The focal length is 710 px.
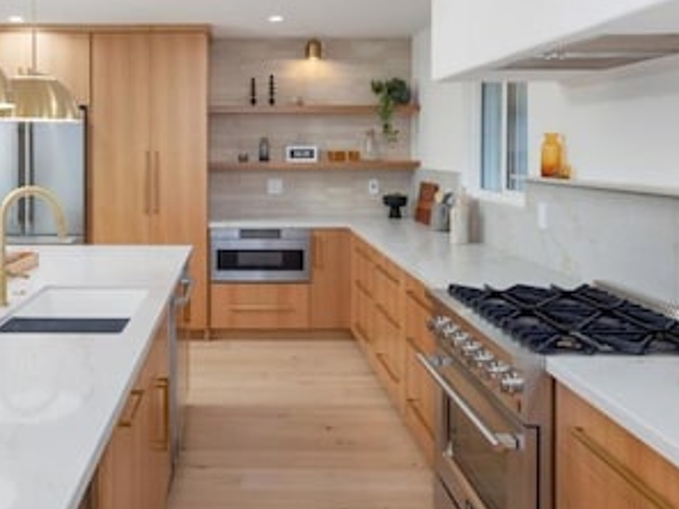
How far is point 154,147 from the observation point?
197 inches

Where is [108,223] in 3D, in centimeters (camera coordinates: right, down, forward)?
(-168, -22, 501)

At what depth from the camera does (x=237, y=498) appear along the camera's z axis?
116 inches

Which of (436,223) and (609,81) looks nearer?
(609,81)

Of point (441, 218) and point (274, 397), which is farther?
point (441, 218)

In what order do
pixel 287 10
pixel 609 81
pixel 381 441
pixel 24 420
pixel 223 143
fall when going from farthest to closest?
1. pixel 223 143
2. pixel 287 10
3. pixel 381 441
4. pixel 609 81
5. pixel 24 420

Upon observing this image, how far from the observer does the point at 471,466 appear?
2.46 meters

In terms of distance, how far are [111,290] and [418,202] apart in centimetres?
324

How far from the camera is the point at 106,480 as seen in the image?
148cm

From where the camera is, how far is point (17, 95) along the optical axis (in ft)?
9.02

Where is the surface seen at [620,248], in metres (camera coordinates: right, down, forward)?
(0.97, -0.03, 2.74)

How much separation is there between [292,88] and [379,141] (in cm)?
83

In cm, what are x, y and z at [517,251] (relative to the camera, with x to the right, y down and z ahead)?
(85, -3, 374)

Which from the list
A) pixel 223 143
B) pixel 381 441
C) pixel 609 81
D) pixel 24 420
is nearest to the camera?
pixel 24 420

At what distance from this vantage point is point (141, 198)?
503 cm

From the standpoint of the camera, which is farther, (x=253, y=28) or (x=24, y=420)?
(x=253, y=28)

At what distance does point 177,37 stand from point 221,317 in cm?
206

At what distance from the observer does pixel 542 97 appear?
3.32m

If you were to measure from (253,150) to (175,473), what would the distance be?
3.13 metres

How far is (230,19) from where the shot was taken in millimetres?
4712

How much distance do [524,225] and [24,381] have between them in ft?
8.69

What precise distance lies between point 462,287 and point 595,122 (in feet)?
2.69

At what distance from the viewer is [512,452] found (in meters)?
2.07
